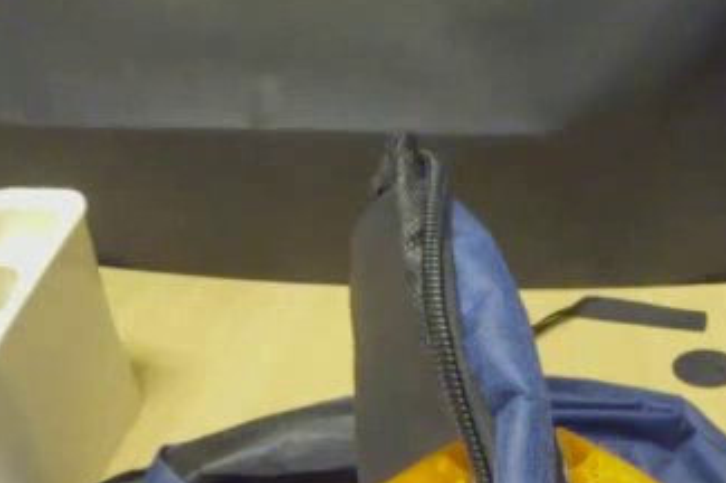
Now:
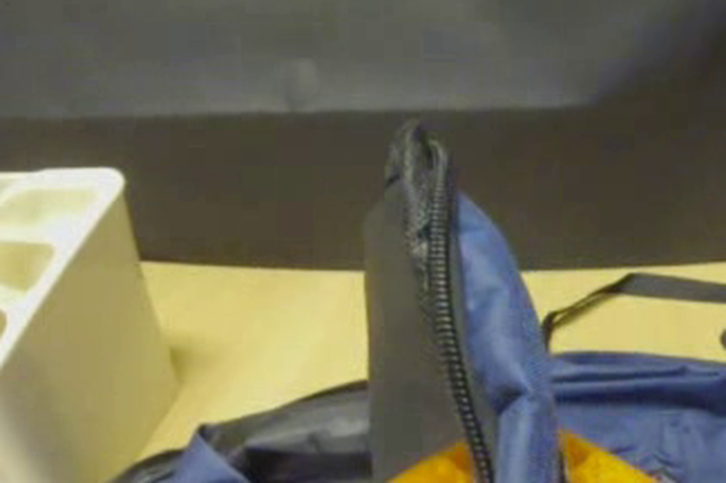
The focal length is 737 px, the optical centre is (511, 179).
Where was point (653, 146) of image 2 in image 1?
[611, 172]
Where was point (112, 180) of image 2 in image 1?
[74, 202]
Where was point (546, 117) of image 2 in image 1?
[505, 141]
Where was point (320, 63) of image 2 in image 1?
[283, 80]
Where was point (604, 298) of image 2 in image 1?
[560, 321]
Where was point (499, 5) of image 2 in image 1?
[464, 28]
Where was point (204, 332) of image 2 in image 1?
[165, 345]
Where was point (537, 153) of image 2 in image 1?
[496, 176]
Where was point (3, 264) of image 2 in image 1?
out of view
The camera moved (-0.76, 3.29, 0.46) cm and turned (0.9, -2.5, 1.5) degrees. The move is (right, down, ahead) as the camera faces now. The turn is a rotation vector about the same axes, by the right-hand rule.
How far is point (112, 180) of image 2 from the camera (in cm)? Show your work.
Same point in image 1: (74, 202)
Lens distortion: too large to triangulate
Depth by eye ≈ 44.4 cm
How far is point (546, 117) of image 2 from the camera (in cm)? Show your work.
Same point in image 1: (505, 141)
Lens distortion: too large to triangulate
Depth by eye ≈ 61.6 cm
